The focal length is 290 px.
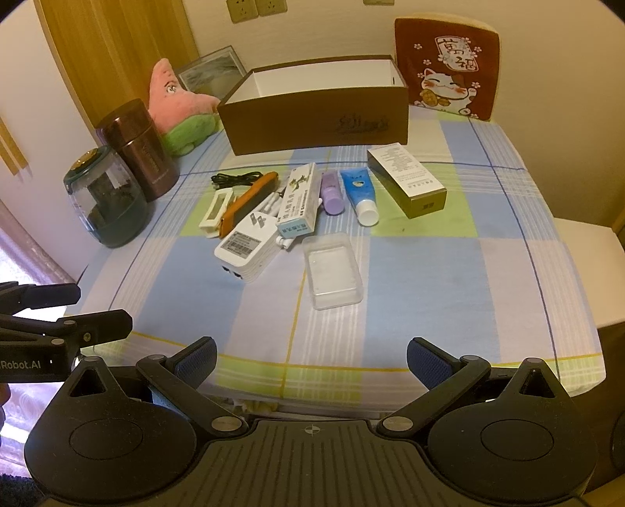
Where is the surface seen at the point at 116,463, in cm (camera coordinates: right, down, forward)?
(-3.7, 3.7, 3.7)

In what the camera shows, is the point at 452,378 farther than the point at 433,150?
No

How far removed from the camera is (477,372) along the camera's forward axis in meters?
0.075

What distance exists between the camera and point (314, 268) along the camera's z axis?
1.157 feet

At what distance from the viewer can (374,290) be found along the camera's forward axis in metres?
0.323

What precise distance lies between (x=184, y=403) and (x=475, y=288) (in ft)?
1.065

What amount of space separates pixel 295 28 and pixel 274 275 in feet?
2.448

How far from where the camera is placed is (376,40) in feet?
2.046

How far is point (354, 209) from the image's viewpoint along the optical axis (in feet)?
1.320

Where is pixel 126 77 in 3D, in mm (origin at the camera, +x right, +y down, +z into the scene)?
(-413, -432, 446)

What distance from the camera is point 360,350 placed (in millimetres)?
284

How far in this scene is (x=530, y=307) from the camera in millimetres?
268

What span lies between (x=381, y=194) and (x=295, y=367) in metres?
0.279

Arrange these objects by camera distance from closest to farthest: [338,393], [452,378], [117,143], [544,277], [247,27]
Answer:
[452,378] → [338,393] → [544,277] → [117,143] → [247,27]

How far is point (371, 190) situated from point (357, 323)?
0.209m

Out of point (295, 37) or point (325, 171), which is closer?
point (325, 171)

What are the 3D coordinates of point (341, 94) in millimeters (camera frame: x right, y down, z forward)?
(50, -290, 419)

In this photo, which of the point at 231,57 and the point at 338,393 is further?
the point at 231,57

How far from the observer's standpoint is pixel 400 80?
1.430ft

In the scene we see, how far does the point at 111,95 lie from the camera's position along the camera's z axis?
1.390ft

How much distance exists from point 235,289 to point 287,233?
9.4 centimetres

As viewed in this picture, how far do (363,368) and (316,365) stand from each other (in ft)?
0.154

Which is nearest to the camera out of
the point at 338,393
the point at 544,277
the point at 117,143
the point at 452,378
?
the point at 452,378
